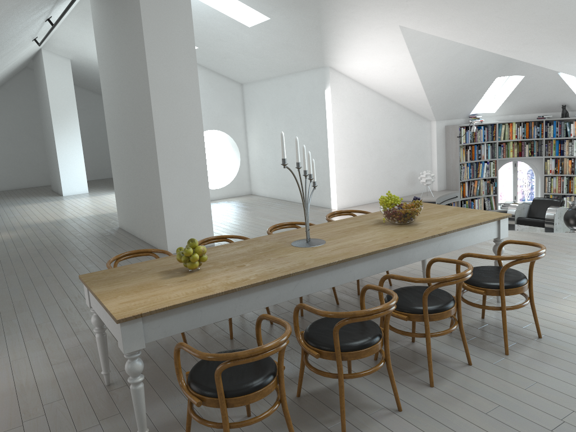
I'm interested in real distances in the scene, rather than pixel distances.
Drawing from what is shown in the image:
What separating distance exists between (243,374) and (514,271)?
232 cm

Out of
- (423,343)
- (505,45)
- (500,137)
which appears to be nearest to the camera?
(423,343)

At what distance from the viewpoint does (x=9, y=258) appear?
738 cm

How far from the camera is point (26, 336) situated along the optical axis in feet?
14.6

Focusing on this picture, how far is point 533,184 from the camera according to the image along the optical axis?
85.9ft

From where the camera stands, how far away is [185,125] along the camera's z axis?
271 inches

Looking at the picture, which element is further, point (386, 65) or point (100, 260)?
point (386, 65)

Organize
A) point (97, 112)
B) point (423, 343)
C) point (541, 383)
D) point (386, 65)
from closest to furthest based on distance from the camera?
point (541, 383), point (423, 343), point (386, 65), point (97, 112)

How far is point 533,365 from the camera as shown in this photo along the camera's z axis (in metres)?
3.33

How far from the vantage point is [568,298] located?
14.5 ft

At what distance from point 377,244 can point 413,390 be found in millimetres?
999

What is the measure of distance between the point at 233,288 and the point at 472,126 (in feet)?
27.6

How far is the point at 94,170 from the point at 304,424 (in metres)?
17.6

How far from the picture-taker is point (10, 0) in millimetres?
4423

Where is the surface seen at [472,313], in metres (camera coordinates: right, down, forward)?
(1.57, 0.96, 4.26)

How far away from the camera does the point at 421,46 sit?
7365 mm

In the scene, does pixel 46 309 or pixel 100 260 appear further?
pixel 100 260

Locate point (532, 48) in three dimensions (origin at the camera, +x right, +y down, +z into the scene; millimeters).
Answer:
(3081, -1917, 6272)

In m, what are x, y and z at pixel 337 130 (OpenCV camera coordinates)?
(0.91, -1.30, 9.16)

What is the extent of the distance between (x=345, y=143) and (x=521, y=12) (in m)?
4.17

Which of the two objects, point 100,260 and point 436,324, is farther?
point 100,260

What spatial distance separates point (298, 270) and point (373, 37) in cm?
511

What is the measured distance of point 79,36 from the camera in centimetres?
1154
